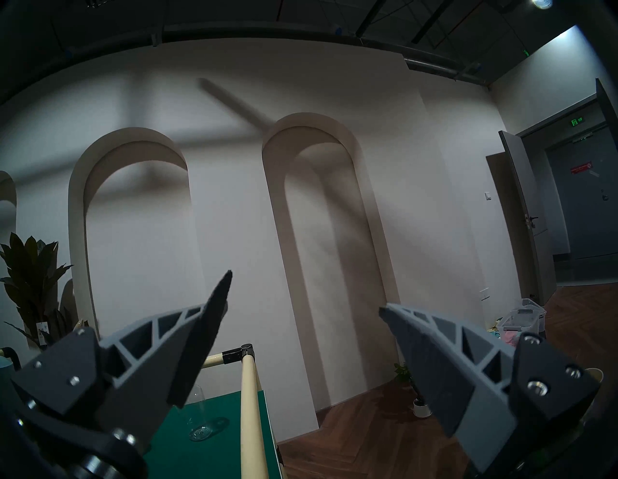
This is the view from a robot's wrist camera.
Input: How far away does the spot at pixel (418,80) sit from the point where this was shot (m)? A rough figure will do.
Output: Approx. 2.51 m.
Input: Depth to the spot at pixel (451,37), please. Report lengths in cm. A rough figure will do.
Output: Approx. 278 cm.
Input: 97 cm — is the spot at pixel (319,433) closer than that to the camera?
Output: No.
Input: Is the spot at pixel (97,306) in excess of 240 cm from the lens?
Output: No.
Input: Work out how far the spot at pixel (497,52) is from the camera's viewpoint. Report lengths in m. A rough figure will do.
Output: Approx. 2.69 m.
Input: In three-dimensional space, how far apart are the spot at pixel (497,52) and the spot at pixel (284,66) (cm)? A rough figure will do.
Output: Approx. 355 cm.
